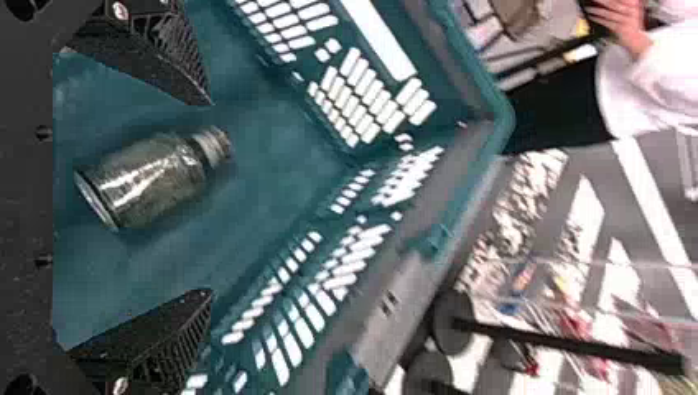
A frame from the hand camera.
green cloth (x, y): Not found.
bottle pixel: [152, 181]
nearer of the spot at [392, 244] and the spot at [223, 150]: The spot at [392, 244].
